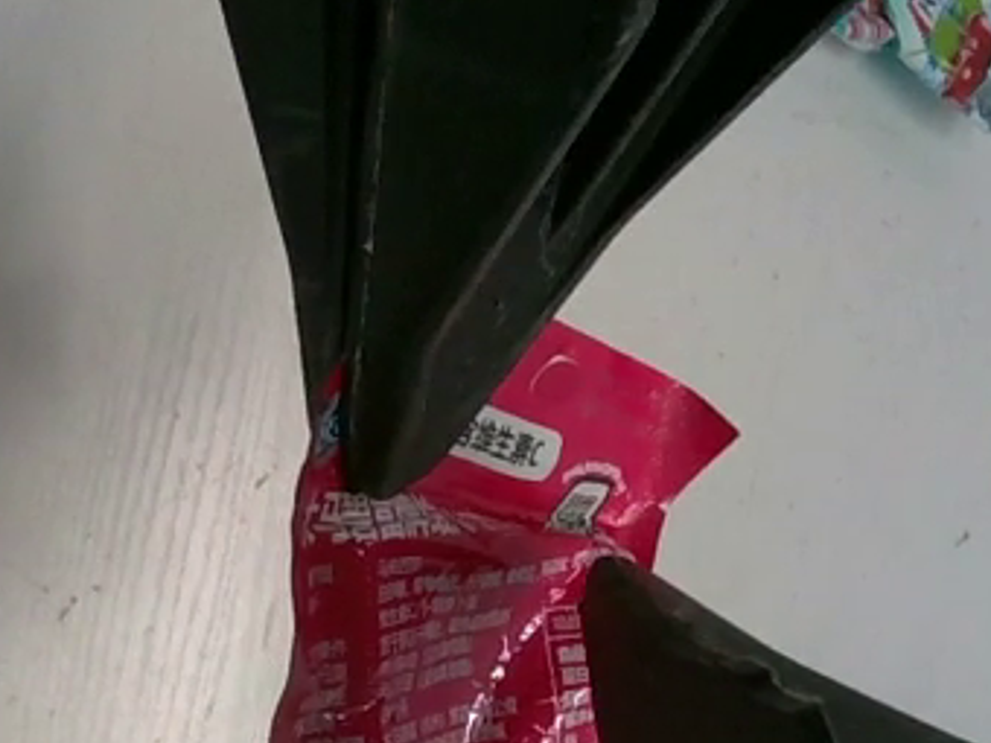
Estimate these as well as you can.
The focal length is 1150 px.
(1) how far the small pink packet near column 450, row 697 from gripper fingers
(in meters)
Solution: The straight-line distance between the gripper tips and the small pink packet near column 450, row 697 is 0.027 meters.
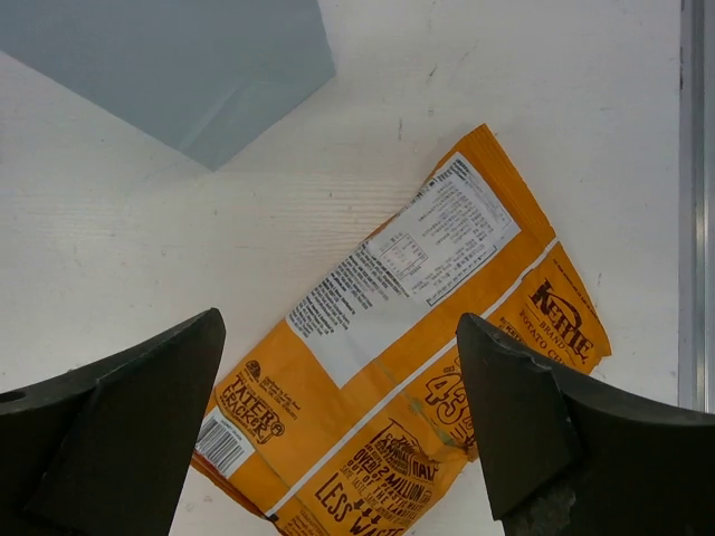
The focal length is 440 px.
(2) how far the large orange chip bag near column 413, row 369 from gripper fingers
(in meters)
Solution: The straight-line distance between the gripper tips and the large orange chip bag near column 413, row 369 is 0.119 meters.
